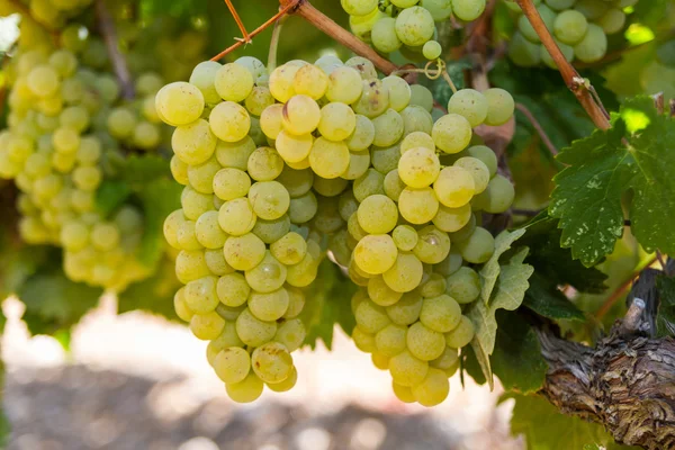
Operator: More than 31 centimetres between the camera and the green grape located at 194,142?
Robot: Yes.
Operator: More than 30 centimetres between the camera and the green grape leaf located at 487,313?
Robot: Yes.
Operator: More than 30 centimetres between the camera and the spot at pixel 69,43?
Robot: Yes.
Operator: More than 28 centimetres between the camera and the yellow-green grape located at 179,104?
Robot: Yes.
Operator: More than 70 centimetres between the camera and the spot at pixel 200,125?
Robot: No.
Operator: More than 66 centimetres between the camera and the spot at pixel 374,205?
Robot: No.
